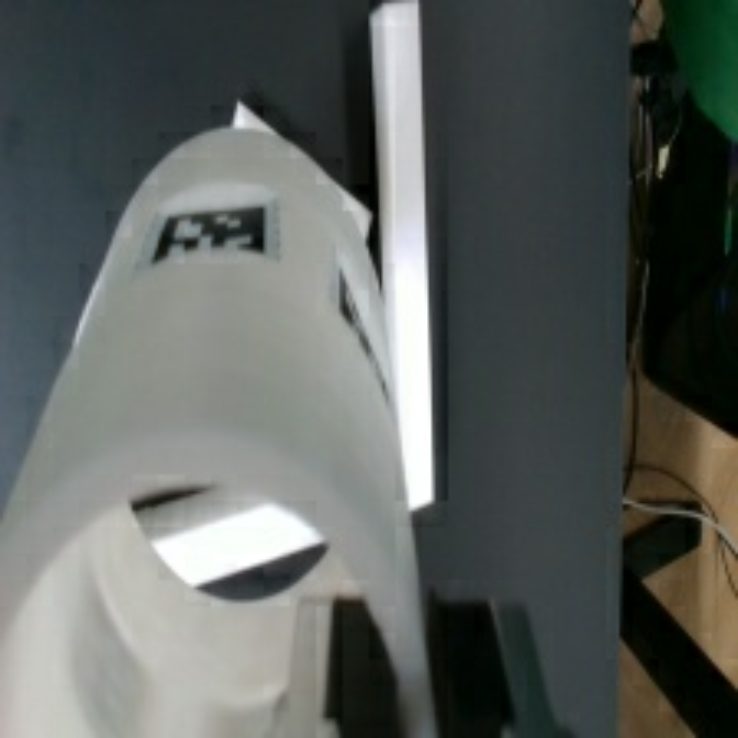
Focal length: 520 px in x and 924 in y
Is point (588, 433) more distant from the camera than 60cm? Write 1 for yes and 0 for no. 0
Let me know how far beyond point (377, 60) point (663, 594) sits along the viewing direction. 96.5cm
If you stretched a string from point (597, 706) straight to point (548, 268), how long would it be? 21.1cm
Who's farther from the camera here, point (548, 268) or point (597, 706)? point (597, 706)
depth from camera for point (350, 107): 31.3cm
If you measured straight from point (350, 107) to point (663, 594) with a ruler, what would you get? 125.6cm
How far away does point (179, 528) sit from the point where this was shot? 29.5cm
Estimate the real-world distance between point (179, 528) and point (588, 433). 28.3cm
